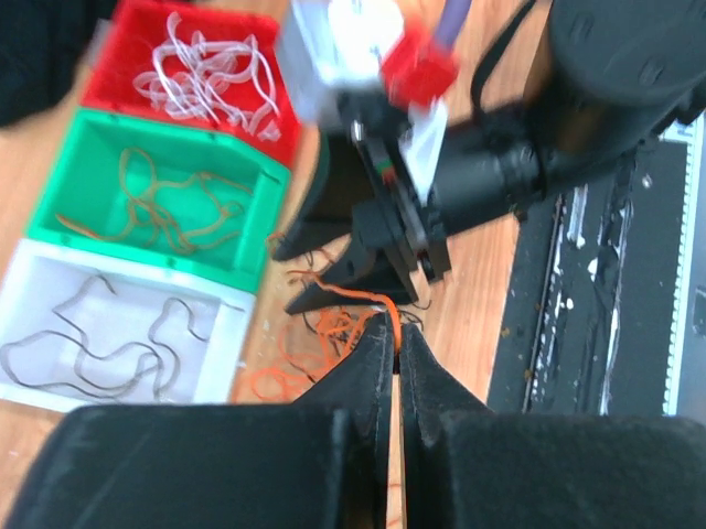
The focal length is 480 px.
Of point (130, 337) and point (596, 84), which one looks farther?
point (130, 337)

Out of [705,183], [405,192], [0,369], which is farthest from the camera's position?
[705,183]

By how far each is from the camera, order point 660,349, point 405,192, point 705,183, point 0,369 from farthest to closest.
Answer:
point 705,183 > point 660,349 > point 0,369 > point 405,192

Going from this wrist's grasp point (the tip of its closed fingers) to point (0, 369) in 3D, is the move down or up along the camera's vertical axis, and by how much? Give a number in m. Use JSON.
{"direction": "down", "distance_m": 0.059}

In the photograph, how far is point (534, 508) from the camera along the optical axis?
29mm

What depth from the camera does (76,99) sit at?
20.61 inches

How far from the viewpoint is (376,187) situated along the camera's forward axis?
202 millimetres

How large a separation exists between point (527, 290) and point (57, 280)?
1.366ft

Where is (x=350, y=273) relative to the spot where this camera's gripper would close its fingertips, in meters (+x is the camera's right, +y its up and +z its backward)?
(-0.015, 0.015, -0.091)

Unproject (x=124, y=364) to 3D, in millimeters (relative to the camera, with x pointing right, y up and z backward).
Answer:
(-204, -90, -447)

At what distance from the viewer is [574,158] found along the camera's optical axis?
0.196m

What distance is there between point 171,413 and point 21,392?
41.9 centimetres

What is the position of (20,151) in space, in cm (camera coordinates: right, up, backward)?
(-33.6, 11.5, -51.5)

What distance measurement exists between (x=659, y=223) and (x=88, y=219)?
0.536 meters

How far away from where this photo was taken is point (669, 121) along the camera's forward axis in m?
0.224

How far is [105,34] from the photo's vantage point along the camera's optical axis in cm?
53.1

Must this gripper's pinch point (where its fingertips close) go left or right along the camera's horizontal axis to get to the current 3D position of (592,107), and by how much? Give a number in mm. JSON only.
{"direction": "right", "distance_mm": 68}

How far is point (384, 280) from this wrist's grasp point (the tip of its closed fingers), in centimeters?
10.6

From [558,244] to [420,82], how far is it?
1.126ft

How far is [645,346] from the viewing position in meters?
0.410

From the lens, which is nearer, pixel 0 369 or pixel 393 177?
pixel 393 177

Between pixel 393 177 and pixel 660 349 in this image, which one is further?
pixel 660 349

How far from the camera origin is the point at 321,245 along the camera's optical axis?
1.000 feet

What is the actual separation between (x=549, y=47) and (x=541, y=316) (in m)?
0.323

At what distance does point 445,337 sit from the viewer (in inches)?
17.03

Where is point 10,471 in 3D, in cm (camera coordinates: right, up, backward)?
(-29.6, -18.0, -43.9)

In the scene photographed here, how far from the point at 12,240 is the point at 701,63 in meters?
0.564
